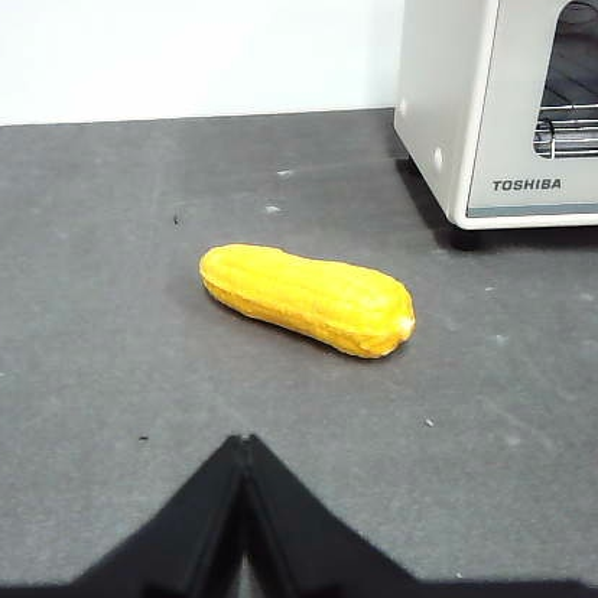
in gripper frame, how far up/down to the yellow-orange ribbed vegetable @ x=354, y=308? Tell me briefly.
You'd move 0.04 meters down.
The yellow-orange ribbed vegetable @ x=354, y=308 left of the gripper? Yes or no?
No.
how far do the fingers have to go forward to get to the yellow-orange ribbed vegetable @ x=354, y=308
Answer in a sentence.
Along the gripper's pointing direction, the yellow-orange ribbed vegetable @ x=354, y=308 lies ahead of the fingertips by 0.20 meters.
